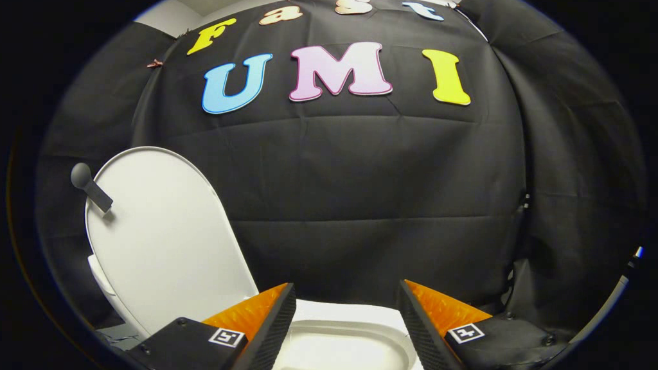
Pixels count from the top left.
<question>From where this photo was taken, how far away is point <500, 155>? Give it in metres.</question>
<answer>0.605 metres</answer>
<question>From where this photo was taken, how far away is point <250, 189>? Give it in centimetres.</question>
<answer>69.2 centimetres</answer>
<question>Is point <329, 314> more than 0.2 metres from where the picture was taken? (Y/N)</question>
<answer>Y</answer>
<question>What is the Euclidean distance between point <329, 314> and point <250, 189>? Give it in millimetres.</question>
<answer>515 millimetres</answer>
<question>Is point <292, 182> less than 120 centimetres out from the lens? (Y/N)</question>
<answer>Y</answer>
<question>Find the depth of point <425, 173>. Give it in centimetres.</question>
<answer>63.7 centimetres</answer>
